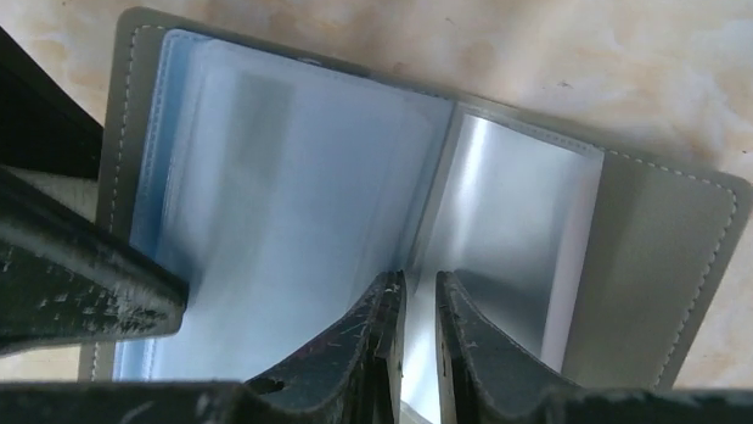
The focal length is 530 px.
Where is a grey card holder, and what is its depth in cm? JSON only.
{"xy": [585, 229], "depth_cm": 13.8}
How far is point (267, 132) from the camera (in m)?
0.126
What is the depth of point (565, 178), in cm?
13.6
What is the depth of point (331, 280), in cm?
14.0
